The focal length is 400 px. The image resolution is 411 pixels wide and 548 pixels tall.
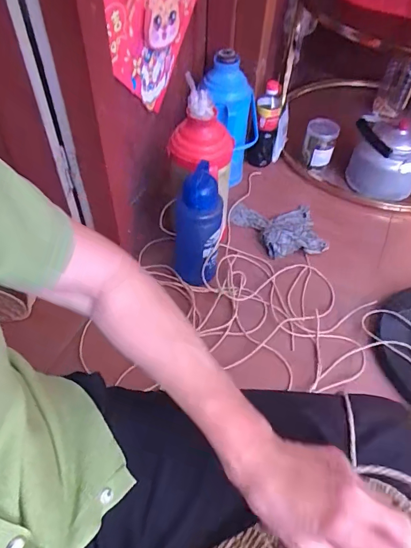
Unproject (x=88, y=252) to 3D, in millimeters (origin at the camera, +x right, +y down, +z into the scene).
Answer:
(-105, -19, 356)

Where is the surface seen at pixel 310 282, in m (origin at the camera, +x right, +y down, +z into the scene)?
(0.277, 0.023, 1.052)

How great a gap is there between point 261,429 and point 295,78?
1596mm

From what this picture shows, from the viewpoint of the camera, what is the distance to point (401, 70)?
1.267 metres

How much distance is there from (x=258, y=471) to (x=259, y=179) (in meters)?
1.056

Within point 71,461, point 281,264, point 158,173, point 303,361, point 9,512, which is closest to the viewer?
point 9,512

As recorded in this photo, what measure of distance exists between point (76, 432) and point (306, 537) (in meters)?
0.228

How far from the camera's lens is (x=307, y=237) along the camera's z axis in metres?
1.091

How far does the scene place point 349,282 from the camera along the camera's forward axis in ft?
3.818

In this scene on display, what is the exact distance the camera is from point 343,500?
0.948 feet

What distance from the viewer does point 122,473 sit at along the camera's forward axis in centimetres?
38.6

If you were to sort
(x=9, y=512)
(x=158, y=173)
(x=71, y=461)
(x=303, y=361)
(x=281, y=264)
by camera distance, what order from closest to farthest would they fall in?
(x=9, y=512)
(x=71, y=461)
(x=303, y=361)
(x=281, y=264)
(x=158, y=173)

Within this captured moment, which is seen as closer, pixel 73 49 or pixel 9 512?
pixel 9 512

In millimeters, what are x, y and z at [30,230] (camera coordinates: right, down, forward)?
(-132, -32, 298)

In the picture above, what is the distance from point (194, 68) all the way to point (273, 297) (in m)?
0.620

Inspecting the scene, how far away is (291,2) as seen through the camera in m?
1.002

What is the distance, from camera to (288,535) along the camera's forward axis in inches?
11.79

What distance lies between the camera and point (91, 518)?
1.152 feet

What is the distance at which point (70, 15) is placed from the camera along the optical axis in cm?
55.4

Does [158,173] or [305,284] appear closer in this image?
[305,284]

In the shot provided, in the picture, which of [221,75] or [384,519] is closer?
[384,519]

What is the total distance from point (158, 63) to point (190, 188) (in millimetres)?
304

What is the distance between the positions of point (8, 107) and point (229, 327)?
2.012 feet
